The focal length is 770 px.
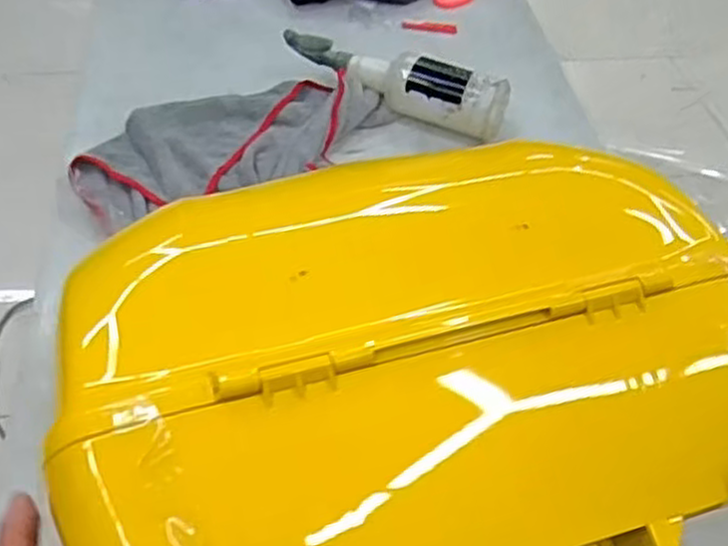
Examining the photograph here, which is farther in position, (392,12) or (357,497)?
(392,12)

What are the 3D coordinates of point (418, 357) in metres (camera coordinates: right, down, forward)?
(0.026, 0.040, 0.365)

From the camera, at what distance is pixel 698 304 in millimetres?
410

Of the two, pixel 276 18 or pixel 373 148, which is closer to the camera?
pixel 373 148

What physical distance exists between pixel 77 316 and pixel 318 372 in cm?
13.1

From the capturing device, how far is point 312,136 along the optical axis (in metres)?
1.004

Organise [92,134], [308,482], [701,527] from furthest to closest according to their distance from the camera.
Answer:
[92,134] > [701,527] > [308,482]

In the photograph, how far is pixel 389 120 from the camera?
1071 mm

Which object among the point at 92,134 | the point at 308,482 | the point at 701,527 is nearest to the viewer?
the point at 308,482

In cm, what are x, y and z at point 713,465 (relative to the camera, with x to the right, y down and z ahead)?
(17.8, 9.8, 39.0)

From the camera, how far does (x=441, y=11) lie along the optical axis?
4.256 feet

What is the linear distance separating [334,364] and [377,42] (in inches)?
38.40

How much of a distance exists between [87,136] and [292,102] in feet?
0.908

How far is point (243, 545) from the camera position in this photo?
329 millimetres

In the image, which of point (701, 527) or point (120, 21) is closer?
point (701, 527)

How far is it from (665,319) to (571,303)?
5.7 centimetres

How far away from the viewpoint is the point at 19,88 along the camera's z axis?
2.069 metres

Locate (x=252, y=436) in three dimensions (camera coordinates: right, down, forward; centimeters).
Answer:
(-5.0, 7.3, 34.2)

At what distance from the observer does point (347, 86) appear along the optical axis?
105.7cm

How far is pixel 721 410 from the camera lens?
391 mm

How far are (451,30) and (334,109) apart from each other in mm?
343

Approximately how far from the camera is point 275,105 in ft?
3.430

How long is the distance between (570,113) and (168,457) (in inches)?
36.05
